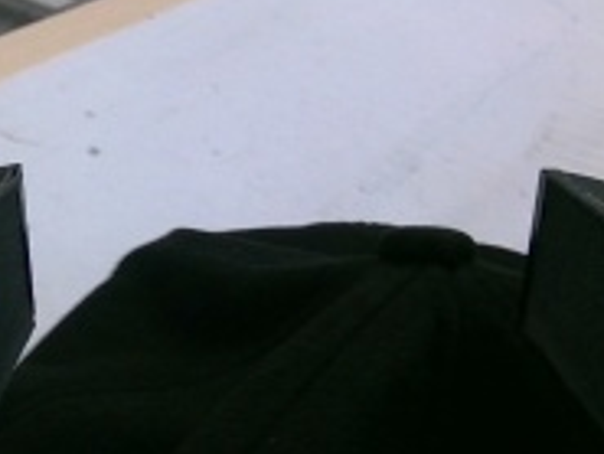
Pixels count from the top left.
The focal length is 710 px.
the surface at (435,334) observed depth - 12.8 cm
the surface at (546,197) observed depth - 10.4 cm
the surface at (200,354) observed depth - 16.6 cm
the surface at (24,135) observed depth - 33.9 cm
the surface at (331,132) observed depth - 35.8 cm
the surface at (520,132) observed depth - 36.8 cm
